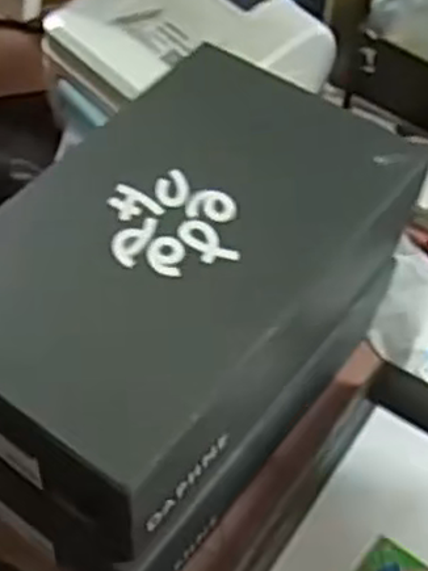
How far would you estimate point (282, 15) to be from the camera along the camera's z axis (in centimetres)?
71.9

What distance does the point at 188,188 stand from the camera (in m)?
0.526

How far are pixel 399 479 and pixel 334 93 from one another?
358 millimetres

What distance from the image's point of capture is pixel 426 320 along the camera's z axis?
69.5cm

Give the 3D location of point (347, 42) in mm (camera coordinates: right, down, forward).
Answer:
(119, -218, 813)

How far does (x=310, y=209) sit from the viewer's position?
550 mm

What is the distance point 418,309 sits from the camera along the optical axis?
2.293ft

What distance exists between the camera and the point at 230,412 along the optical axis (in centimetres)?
50.3

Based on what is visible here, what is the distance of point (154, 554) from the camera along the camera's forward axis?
18.92 inches

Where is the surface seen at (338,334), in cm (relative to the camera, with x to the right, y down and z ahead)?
(8.4, 3.3, 59.8)

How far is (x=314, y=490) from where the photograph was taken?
0.596m

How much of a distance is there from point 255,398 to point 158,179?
14.5 centimetres

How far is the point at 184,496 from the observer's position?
48.8 cm

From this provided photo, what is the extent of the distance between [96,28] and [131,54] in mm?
38

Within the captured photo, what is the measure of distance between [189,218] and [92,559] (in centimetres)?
21.0

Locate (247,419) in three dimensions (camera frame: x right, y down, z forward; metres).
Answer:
(0.020, 0.082, 0.527)

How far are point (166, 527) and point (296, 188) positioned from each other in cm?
22.1

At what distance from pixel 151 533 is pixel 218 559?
127mm
